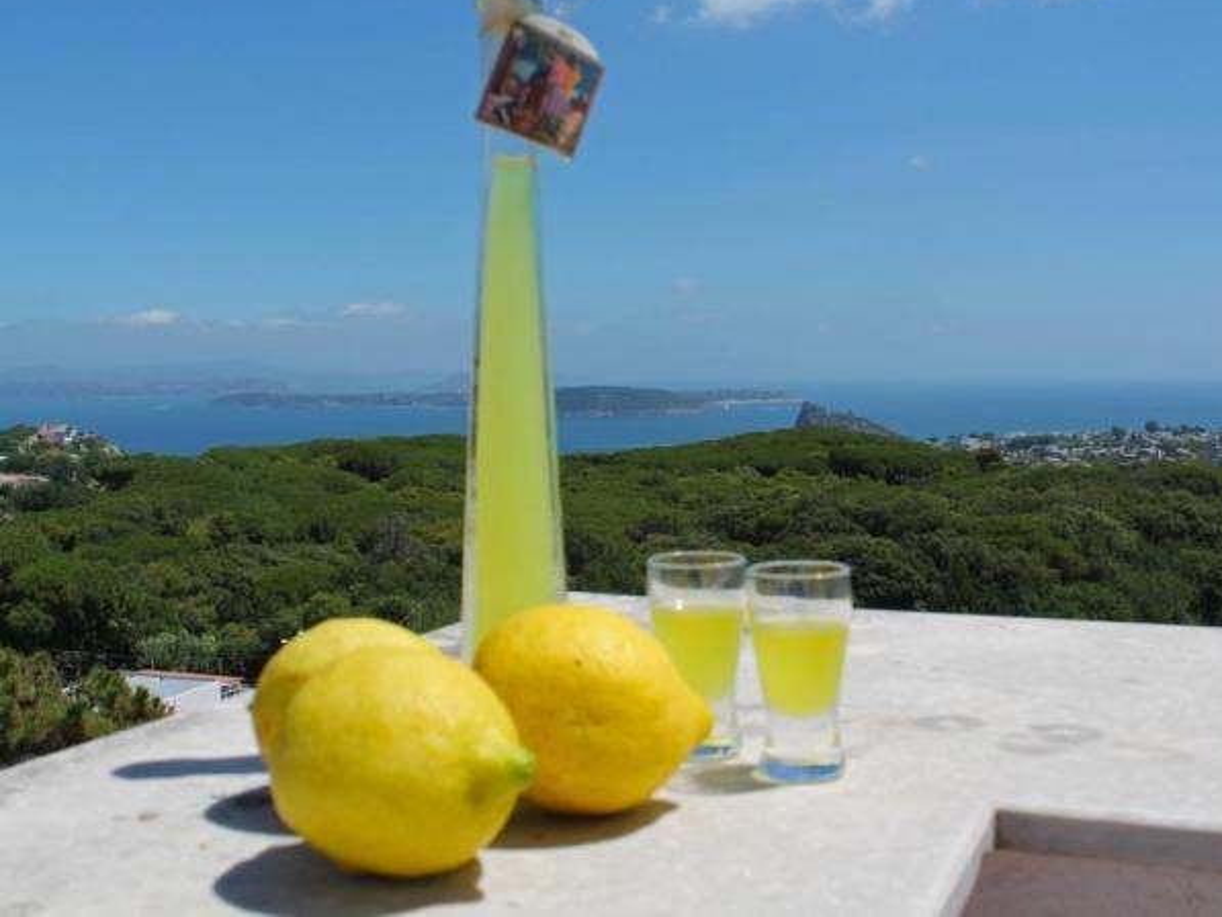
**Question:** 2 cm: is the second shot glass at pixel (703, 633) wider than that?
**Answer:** yep

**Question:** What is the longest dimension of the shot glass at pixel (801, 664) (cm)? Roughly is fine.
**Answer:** approx. 9 cm

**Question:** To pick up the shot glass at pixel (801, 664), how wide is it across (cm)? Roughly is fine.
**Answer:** approx. 3 cm

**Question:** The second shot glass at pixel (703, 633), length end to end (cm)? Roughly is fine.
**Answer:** approx. 9 cm

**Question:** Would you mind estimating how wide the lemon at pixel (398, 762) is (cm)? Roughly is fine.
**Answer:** approx. 8 cm

